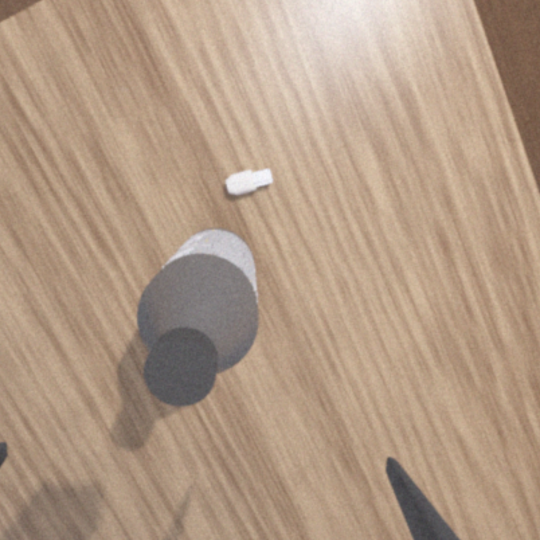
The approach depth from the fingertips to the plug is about 0.245 m.
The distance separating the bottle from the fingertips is 0.088 m.
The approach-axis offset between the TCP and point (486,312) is 0.255 m.
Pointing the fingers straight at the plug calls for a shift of 0.016 m to the right and 0.066 m up.
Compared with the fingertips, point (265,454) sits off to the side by 0.034 m to the right.
